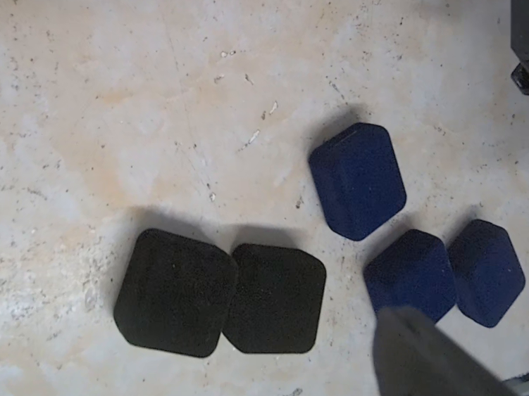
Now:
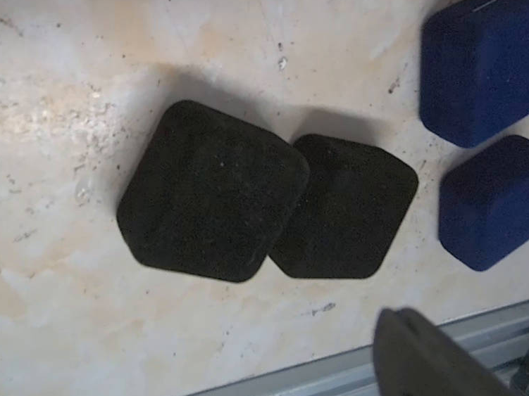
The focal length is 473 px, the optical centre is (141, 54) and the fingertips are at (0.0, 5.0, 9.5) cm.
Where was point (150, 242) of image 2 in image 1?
[135, 326]
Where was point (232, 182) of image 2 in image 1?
[182, 278]
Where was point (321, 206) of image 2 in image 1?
[252, 292]
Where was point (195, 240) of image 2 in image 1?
[164, 324]
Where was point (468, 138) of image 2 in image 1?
[355, 232]
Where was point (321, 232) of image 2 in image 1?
[257, 312]
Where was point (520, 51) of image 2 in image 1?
[371, 167]
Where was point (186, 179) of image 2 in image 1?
[151, 279]
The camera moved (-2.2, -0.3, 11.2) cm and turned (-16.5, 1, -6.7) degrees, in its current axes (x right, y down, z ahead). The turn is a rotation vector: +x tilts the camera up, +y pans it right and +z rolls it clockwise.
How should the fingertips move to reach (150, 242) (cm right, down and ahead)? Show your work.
In image 1: (135, 326)
Lens distortion: small, but non-square pixels can throw off triangulation
Estimated depth: about 15.6 cm
Right of the camera: about 0.3 cm
Down from the camera: about 5.8 cm
Offset = (right, down, depth) - fingertips = (0.3, 5.8, 15.6) - (0.0, 5.0, 9.5) = (0.3, 0.8, 6.1) cm
Between the fingers? no
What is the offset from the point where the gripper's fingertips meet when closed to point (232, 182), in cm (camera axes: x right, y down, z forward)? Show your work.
In image 1: (182, 278)
Lens distortion: small
Corrected for the turn = (182, 278) rotated by (16.5, -1, 6.7) degrees = (154, 130)
Parallax in x = 154 - 232 = -78 px
Pixels from centre = 154 - 141 = 13 px
Depth = (focal length * move right - pixels from centre * move ahead) / parallax = (473 * (-2.2) - 13 * 11.2) / (-78) = (-1040.6 - 145.6) / (-78) = -1186.2 / (-78) = 15.2 cm
Right of the camera: about 2.9 cm
Down from the camera: about 3.9 cm
Offset = (right, down, depth) - fingertips = (2.9, 3.9, 15.2) - (0.0, 5.0, 9.5) = (2.9, -1.1, 5.7) cm
Between the fingers? no
